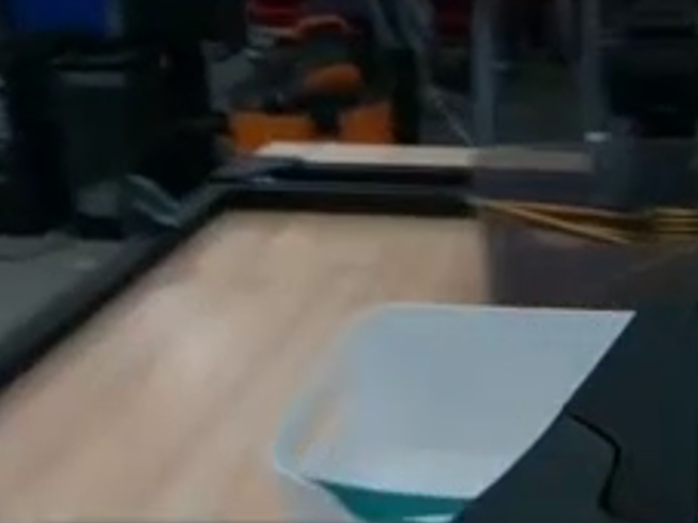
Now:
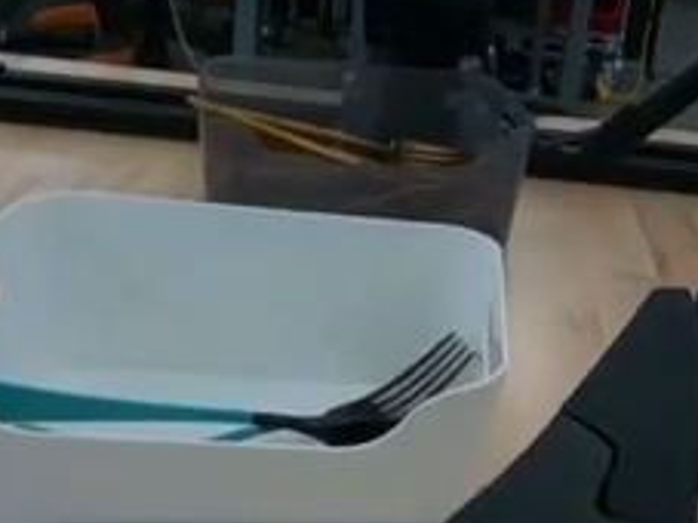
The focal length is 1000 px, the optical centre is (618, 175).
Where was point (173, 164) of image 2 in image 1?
[454, 244]
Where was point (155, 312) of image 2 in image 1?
[463, 406]
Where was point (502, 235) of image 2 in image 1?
out of view
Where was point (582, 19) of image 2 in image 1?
out of view
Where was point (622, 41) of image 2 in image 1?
out of view
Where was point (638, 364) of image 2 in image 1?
on the gripper
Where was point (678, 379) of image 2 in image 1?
on the gripper
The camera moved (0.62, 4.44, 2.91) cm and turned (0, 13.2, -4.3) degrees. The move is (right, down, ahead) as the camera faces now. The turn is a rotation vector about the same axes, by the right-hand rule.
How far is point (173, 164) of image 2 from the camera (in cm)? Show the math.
In image 1: (454, 244)
Lens distortion: small
Corrected for the turn = (454, 244) rotated by (0, -13.2, 4.3) degrees = (199, 226)
Shift in y = 226 − 164 = 62 px
Pixels from centre = 226 − 175 = 51 px
Depth = (focal length × move down − pixels from centre × move ahead) ÷ shift = (1000 × 4.44 − 51 × 2.91) ÷ 62 = (4440 − 148.41) ÷ 62 = 4291.59 ÷ 62 = 69.2 cm
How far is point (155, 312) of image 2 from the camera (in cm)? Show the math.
In image 1: (463, 406)
Lens distortion: small
Corrected for the turn = (463, 406) rotated by (0, -13.2, 4.3) degrees = (195, 400)
Shift in y = 400 − 312 = 88 px
Pixels from centre = 400 − 175 = 225 px
Depth = (focal length × move down − pixels from centre × move ahead) ÷ shift = (1000 × 4.44 − 225 × 2.91) ÷ 88 = (4440 − 654.75) ÷ 88 = 3785.25 ÷ 88 = 43.0 cm
